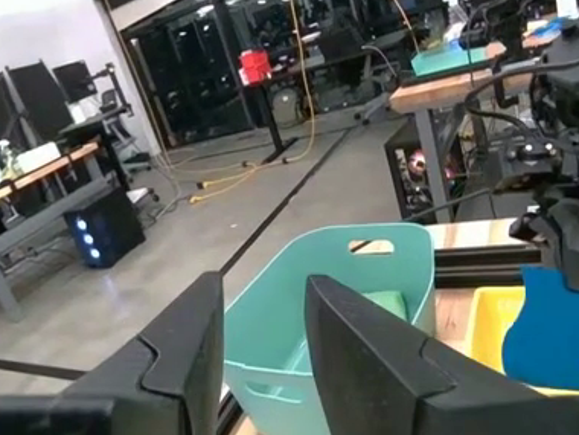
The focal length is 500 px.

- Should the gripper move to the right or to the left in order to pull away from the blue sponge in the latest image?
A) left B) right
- A
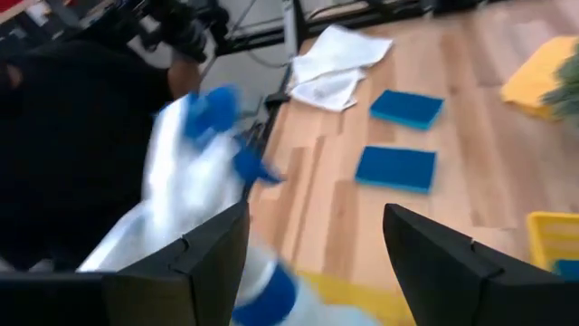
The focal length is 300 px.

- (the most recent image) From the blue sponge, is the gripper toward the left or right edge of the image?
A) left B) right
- A
